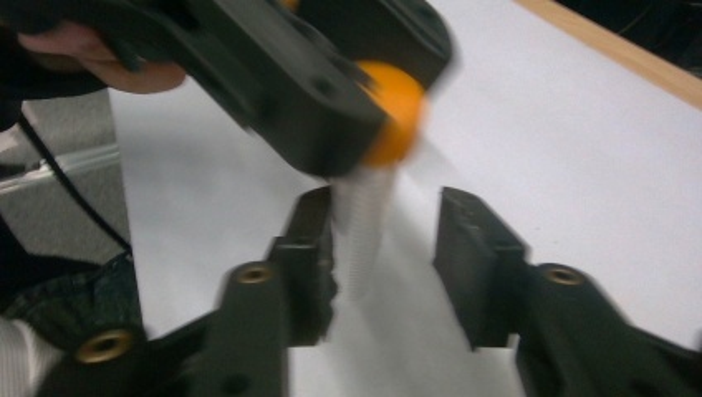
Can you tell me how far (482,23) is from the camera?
0.445m

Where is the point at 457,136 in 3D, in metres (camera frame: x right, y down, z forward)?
(0.093, -0.054, 0.313)

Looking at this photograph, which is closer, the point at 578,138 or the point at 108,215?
the point at 578,138

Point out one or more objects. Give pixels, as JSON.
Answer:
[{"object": "orange cap", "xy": [399, 113]}]

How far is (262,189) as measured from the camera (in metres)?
0.270

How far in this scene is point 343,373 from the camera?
192 mm

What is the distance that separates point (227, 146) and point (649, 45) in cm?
160.1

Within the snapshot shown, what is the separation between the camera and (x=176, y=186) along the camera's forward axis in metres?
0.270

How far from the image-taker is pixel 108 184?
112.0cm

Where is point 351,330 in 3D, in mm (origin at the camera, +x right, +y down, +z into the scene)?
(1, 76, 207)

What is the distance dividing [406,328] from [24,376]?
23.8cm

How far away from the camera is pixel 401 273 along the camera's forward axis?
23.0cm

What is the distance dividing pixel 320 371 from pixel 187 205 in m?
0.149

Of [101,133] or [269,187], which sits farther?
[101,133]

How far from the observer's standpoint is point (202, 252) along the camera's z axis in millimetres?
236

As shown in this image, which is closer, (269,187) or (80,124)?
(269,187)

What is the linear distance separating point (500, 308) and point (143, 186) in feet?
0.891

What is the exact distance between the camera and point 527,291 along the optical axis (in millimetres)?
71
